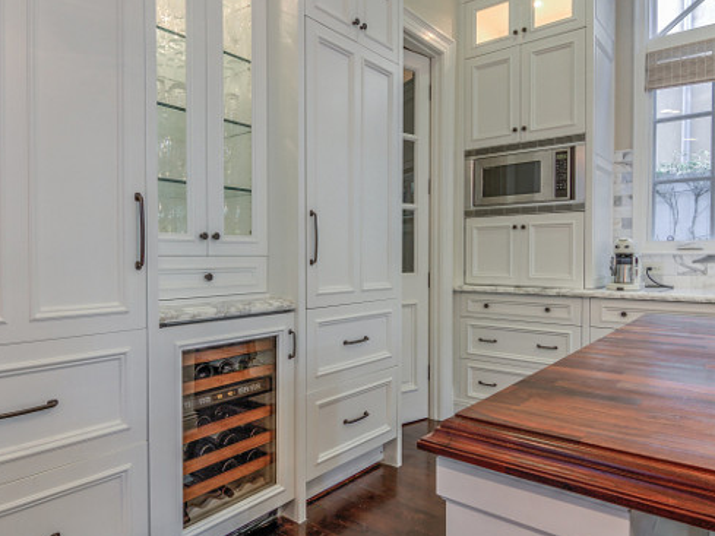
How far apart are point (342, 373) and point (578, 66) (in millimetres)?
2283

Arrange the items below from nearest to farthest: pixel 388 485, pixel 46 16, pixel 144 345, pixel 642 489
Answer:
pixel 642 489, pixel 46 16, pixel 144 345, pixel 388 485

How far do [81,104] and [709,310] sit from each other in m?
2.92

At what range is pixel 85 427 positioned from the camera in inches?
55.8

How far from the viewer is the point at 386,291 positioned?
2551 millimetres

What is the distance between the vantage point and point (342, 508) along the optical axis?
2.24 meters

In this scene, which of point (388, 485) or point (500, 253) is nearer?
point (388, 485)

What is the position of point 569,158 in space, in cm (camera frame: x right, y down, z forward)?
(126, -66, 311)

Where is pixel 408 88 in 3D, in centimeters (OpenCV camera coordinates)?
(33, -116, 332)

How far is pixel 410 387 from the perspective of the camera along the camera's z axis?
334 centimetres

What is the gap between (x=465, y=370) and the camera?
3448 millimetres

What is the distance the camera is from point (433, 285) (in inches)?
134

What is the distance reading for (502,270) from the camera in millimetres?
3371

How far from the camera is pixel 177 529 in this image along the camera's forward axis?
166cm

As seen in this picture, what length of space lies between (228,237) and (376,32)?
126 cm

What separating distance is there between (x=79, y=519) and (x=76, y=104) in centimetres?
116

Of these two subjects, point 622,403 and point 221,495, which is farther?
point 221,495

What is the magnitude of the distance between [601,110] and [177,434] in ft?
9.84

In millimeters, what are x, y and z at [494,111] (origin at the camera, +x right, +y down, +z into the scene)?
(897, -1026, 3388)

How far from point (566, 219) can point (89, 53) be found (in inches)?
105

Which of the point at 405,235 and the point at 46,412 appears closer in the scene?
the point at 46,412

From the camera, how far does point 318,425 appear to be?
217 centimetres

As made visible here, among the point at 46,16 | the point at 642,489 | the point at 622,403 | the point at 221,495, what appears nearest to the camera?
the point at 642,489
